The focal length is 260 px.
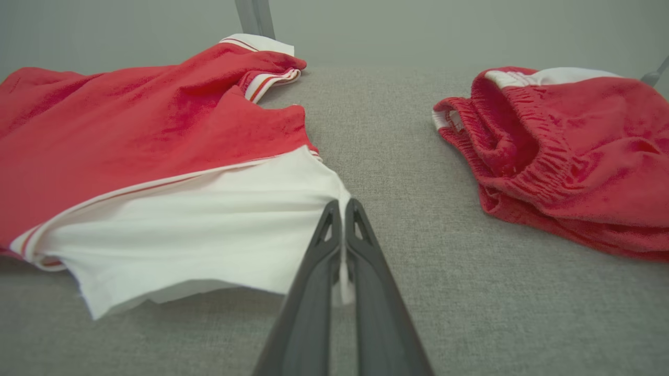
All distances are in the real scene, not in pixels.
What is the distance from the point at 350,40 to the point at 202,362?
67.3cm

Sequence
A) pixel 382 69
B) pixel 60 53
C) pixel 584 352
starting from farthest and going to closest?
pixel 60 53
pixel 382 69
pixel 584 352

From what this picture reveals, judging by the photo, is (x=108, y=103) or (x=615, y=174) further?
(x=108, y=103)

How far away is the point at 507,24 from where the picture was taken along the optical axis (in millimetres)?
567

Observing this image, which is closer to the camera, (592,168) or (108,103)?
(592,168)

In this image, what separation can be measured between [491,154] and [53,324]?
10.49 inches

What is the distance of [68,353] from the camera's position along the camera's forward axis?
122mm

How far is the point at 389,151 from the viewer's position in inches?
8.08

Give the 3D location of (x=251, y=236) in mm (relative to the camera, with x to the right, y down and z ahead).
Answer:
(-44, 27, 136)

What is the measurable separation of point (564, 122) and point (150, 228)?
0.248 metres

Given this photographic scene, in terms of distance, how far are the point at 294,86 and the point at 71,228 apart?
0.232m

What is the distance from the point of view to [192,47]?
64.2cm

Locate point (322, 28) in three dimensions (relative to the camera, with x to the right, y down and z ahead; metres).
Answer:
(-0.028, -0.374, 0.607)

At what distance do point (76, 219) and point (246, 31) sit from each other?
61.2cm

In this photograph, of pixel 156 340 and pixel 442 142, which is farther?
pixel 442 142

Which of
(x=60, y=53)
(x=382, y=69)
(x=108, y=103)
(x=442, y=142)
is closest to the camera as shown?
(x=442, y=142)

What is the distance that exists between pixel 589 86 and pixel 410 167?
5.29 inches

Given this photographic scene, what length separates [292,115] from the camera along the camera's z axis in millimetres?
213

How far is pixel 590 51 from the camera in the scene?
59.1 cm

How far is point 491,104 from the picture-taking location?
7.20 inches

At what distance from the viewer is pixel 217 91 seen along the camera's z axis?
25.3cm

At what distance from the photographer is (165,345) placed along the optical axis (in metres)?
0.123

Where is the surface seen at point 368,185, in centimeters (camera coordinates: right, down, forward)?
(2.4, -0.1, 18.2)
